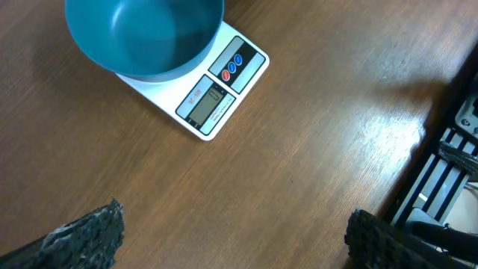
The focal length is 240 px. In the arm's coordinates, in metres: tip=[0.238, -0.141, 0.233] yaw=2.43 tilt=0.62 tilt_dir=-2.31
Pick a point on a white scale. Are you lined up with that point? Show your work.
White scale: pixel (199, 98)
Spot straight below the gripper: (234, 188)
Gap right in the picture ~ -0.050 m
Gap up in the picture ~ 0.121 m
Picture right, in the arm's axes = (cos(yaw), sin(yaw)) = (cos(2.43), sin(2.43)) = (-0.757, 0.653)
Picture up, in the arm's axes = (-sin(yaw), cos(yaw)) = (-0.653, -0.757)
Move = gap right * picture right + gap up * picture up = -0.050 * (-0.757, 0.653) + 0.121 * (-0.653, -0.757) = (-0.041, -0.124) m
Target = tip + move = (0.238, -0.141) + (-0.041, -0.124) = (0.197, -0.265) m
Length of the move = sqrt((-0.041)**2 + (-0.124)**2) = 0.131 m
Lined up (within 0.02 m)? 0.131 >= 0.02, so no
